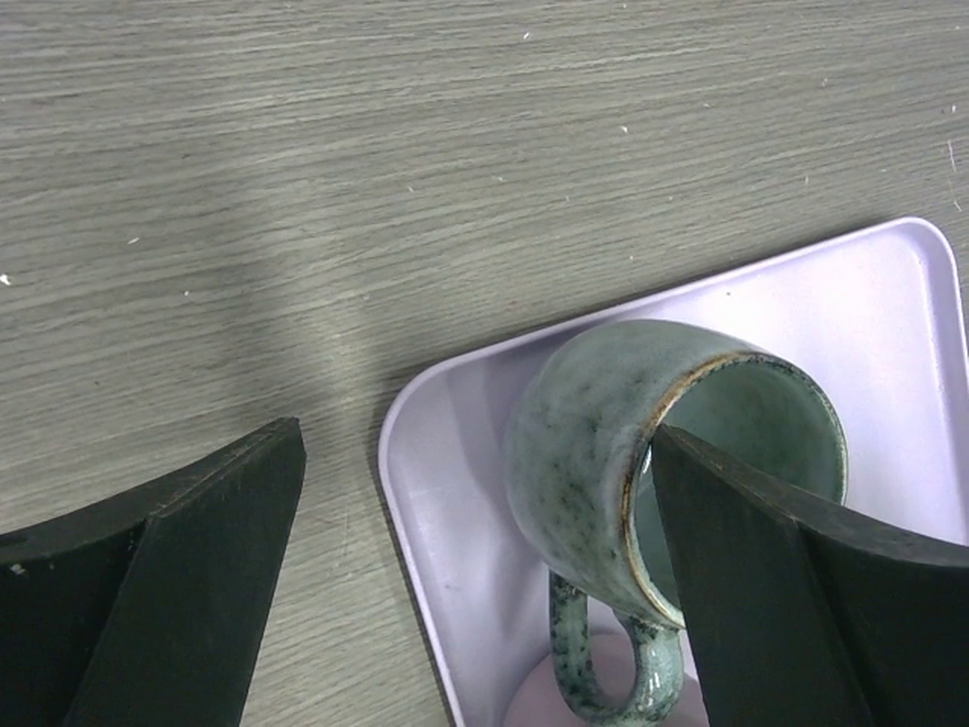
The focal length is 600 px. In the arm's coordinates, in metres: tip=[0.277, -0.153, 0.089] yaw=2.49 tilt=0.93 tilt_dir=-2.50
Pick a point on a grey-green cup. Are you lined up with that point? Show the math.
Grey-green cup: at (586, 417)
Spot straight below the gripper: (411, 412)
Error right in the picture ≈ 0.033 m
Error up in the picture ≈ 0.004 m
Picture right, in the arm's axes = (cos(yaw), sin(yaw)) = (cos(2.49), sin(2.49)) = (-0.795, 0.606)
Picture up, in the arm's axes = (-sin(yaw), cos(yaw)) = (-0.606, -0.795)
Move = error right × picture right + error up × picture up = 0.033 × (-0.795, 0.606) + 0.004 × (-0.606, -0.795) = (-0.029, 0.017) m
Target = tip + move = (0.277, -0.153) + (-0.029, 0.017) = (0.248, -0.136) m
Distance to move = √((-0.029)² + 0.017²) = 0.034 m
Lined up (within 0.02 m)? 0.034 ≥ 0.02, so no
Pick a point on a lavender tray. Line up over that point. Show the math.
Lavender tray: at (859, 306)
Spot straight below the gripper: (411, 412)
Error right in the picture ≈ 0.228 m
Error up in the picture ≈ 0.049 m
Picture right, in the arm's axes = (cos(yaw), sin(yaw)) = (cos(2.49), sin(2.49)) = (-0.795, 0.606)
Picture up, in the arm's axes = (-sin(yaw), cos(yaw)) = (-0.606, -0.795)
Move = error right × picture right + error up × picture up = 0.228 × (-0.795, 0.606) + 0.049 × (-0.606, -0.795) = (-0.211, 0.099) m
Target = tip + move = (0.277, -0.153) + (-0.211, 0.099) = (0.066, -0.054) m
Distance to move = √((-0.211)² + 0.099²) = 0.233 m
Lined up before the move (within 0.02 m)? 0.233 ≥ 0.02, so no
